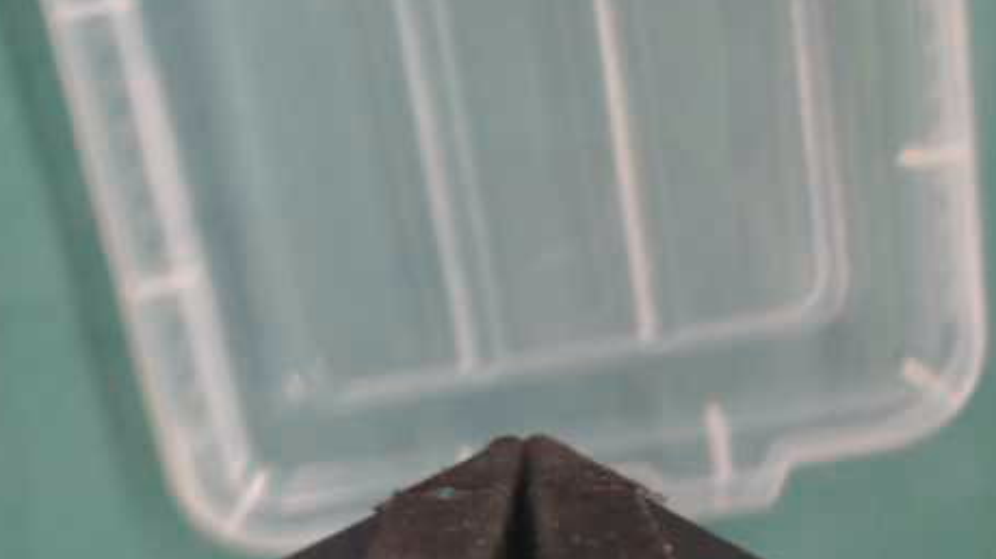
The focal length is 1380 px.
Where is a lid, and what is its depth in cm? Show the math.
Pixel: (449, 178)
Edges: (104, 232), (973, 180)
Apparent size = sqrt((973 - 104)^2 + (232 - 180)^2) = 871 px
Physical size: about 20.6 cm
Depth = focal length * physical size / apparent size = 1380 * 20.6 / 871 = 32.6 cm
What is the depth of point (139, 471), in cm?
33.3
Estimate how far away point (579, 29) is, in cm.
31.2
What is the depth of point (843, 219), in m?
0.332
